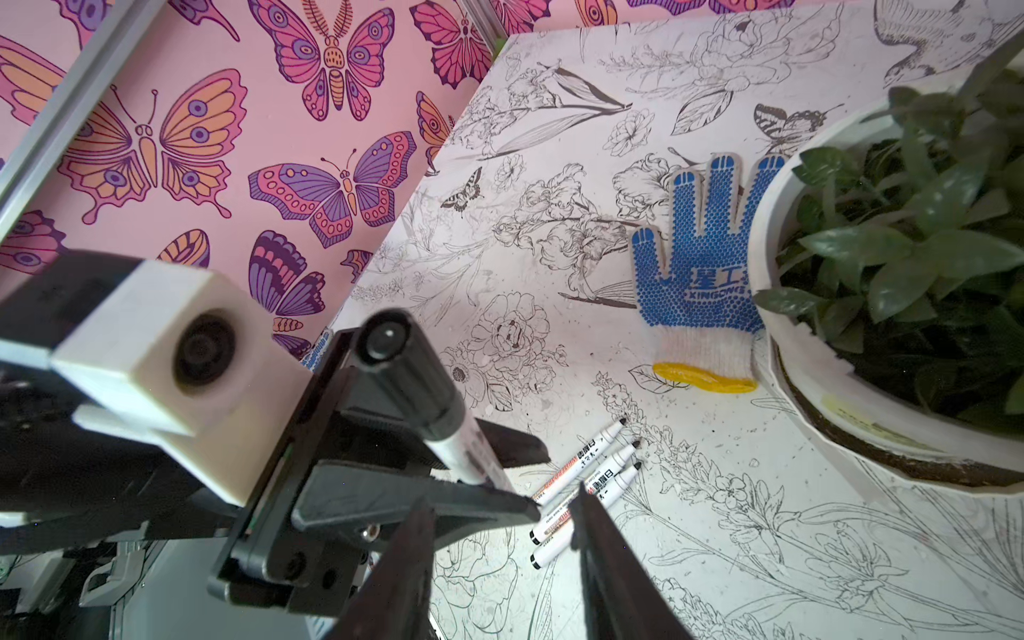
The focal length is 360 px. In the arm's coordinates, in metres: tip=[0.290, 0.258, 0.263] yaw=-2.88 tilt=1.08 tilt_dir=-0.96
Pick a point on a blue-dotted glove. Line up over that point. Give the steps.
Blue-dotted glove: at (695, 303)
Going straight down, the gripper lands at: (540, 518)
Gap right in the image ≈ 0.056 m
Gap up in the image ≈ 0.162 m
Image right, in the arm's axes = (cos(yaw), sin(yaw)) = (cos(-2.88), sin(-2.88)) = (-0.966, -0.259)
Image up, in the arm's axes = (-sin(yaw), cos(yaw)) = (0.259, -0.966)
Move = gap right × image right + gap up × image up = 0.056 × (-0.966, -0.259) + 0.162 × (0.259, -0.966) = (-0.012, -0.171) m
Target = tip + move = (0.290, 0.258) + (-0.012, -0.171) = (0.278, 0.087) m
Distance to move = √((-0.012)² + (-0.171)²) = 0.171 m
Lined up already (within 0.02 m)? 0.171 ≥ 0.02, so no
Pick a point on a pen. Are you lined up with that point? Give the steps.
Pen: at (602, 441)
Going straight down, the gripper lands at: (540, 518)
Gap right in the image ≈ -0.045 m, ignoring height (the point only appears right of the landing spot because of the viewpoint)
Gap up in the image ≈ 0.060 m
Image right, in the arm's axes = (cos(yaw), sin(yaw)) = (cos(-2.88), sin(-2.88)) = (-0.966, -0.259)
Image up, in the arm's axes = (-sin(yaw), cos(yaw)) = (0.259, -0.966)
Move = gap right × image right + gap up × image up = -0.045 × (-0.966, -0.259) + 0.060 × (0.259, -0.966) = (0.059, -0.046) m
Target = tip + move = (0.290, 0.258) + (0.059, -0.046) = (0.349, 0.212) m
Distance to move = √(0.059² + (-0.046)²) = 0.075 m
Lined up (within 0.02 m)? 0.075 ≥ 0.02, so no
